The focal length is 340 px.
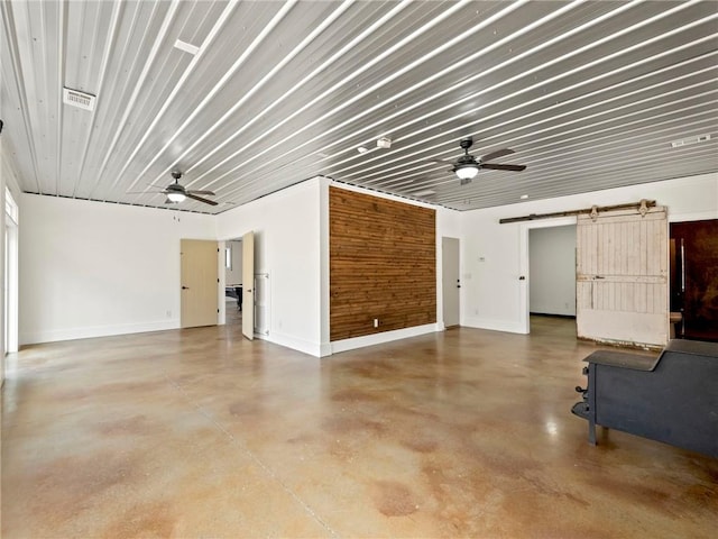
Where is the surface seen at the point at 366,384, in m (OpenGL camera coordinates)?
(0.09, -1.37, -4.07)

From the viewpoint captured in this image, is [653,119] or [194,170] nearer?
[653,119]

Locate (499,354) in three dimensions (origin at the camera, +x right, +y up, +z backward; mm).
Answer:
(2278, -1371, -5516)

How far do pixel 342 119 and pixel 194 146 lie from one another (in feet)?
6.36

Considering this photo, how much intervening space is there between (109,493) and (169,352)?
4018 mm

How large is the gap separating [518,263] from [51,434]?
307 inches

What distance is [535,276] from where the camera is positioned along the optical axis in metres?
10.2

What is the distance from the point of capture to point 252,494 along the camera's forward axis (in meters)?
2.06

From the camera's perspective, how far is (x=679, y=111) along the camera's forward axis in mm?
3258

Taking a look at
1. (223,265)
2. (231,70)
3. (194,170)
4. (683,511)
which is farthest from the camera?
(223,265)

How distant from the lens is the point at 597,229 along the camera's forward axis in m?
6.38

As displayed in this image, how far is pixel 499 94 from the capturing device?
2.98 metres

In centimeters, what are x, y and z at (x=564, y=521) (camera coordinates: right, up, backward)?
(110, -135, -182)

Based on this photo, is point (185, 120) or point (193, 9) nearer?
point (193, 9)

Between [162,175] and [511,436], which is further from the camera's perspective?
[162,175]

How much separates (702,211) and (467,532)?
257 inches

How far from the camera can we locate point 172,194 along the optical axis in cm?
499

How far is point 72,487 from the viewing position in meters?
2.13

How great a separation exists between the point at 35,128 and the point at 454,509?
17.3 ft

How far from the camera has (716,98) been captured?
3.02m

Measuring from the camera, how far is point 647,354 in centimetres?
561

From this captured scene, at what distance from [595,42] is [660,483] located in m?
2.92

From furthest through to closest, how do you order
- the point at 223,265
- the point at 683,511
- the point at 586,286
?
1. the point at 223,265
2. the point at 586,286
3. the point at 683,511
